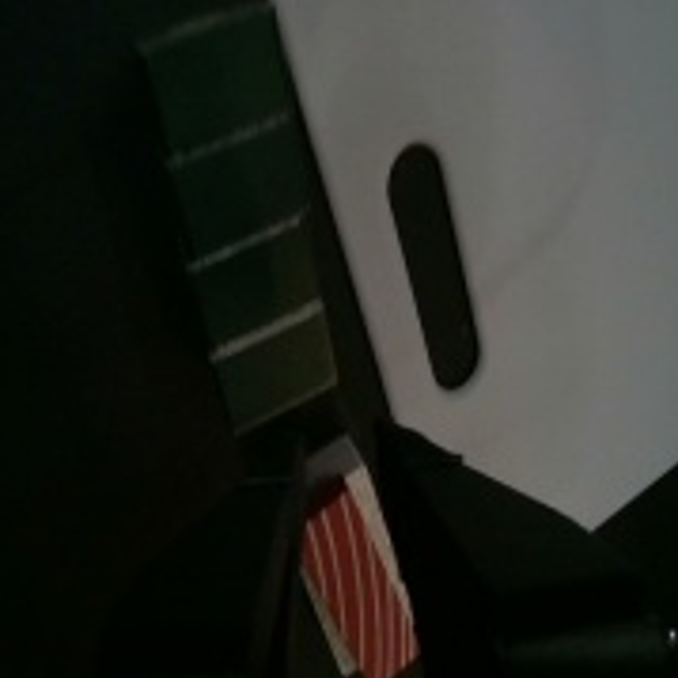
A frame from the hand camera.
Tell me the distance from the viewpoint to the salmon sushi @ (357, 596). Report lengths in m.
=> ~0.227 meters.
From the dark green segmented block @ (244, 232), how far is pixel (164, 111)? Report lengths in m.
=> ~0.032 meters.
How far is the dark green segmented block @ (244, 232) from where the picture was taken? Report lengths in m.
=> ~0.169 meters.
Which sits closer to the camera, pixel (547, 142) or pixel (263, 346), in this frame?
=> Pixel (263, 346).
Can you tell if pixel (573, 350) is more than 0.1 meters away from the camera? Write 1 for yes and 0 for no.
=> 1
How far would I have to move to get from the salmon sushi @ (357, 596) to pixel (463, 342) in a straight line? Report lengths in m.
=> ~0.085 meters.
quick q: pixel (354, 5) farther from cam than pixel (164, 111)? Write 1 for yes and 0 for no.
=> 1
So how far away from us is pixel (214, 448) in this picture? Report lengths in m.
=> ~0.214 meters.
